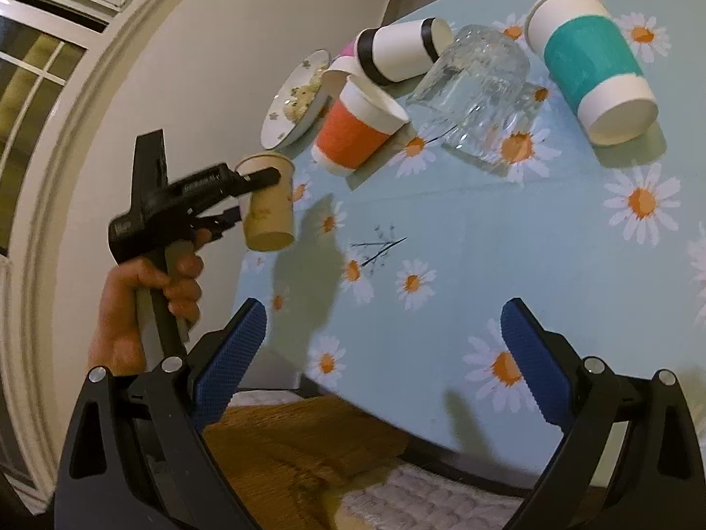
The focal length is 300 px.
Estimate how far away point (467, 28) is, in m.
0.193
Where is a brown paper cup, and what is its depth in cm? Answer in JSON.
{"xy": [267, 215], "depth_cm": 27.6}
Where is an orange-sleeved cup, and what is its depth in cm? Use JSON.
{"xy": [363, 116], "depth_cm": 27.1}
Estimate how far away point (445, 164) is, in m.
0.256
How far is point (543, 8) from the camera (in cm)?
14.1
